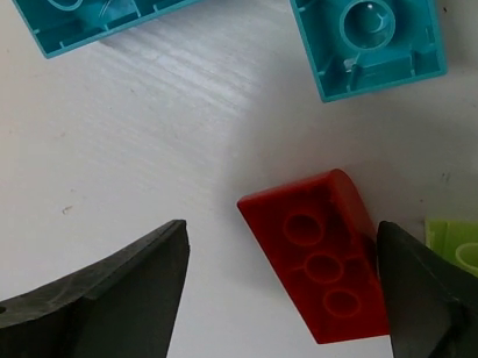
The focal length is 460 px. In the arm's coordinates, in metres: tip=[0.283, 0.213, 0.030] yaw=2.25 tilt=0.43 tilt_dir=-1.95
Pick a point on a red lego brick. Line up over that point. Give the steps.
Red lego brick: at (313, 228)
Going straight down, the gripper lands at: (280, 231)
Offset right in the picture ~ 0.011 m
Offset up in the picture ~ 0.006 m
Picture right, in the arm's axes = (cos(yaw), sin(yaw)) = (cos(2.25), sin(2.25)) = (-0.628, 0.778)
Picture up, in the arm's axes = (-sin(yaw), cos(yaw)) = (-0.778, -0.628)
Move = offset right * picture right + offset up * picture up = 0.011 * (-0.628, 0.778) + 0.006 * (-0.778, -0.628) = (-0.012, 0.005) m
New position = tip + move = (0.283, 0.213) + (-0.012, 0.005) = (0.271, 0.218) m
Distance to move = sqrt((-0.012)**2 + 0.005**2) = 0.013 m
Lined up already (within 0.02 m)? 0.013 < 0.02, so yes
